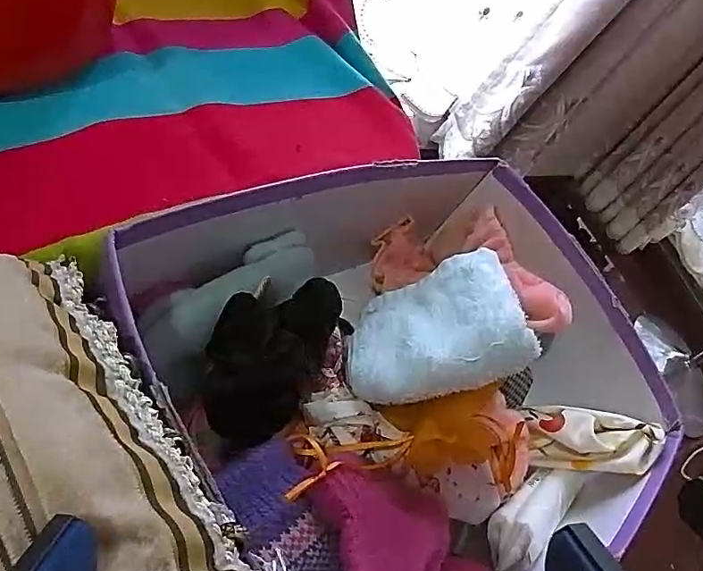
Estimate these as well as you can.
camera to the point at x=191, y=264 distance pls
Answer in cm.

About 24.8 centimetres.

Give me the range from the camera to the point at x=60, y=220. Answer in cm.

Close to 20.9 centimetres.

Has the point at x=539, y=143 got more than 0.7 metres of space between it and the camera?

yep

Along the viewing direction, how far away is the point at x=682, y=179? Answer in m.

Its depth is about 1.476 metres.

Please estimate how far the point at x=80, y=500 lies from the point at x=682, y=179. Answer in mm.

It comes to 1795 millimetres.

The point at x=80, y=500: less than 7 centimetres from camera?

nope

